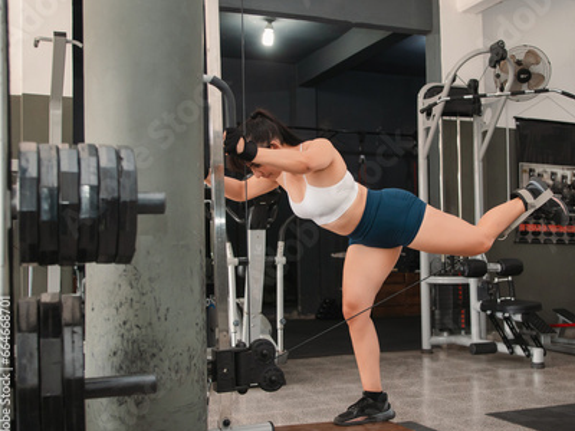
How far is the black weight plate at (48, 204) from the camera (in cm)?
102.5
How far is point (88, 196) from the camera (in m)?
1.05
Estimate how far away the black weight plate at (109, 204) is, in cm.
105.9
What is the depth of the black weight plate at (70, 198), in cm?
103.6
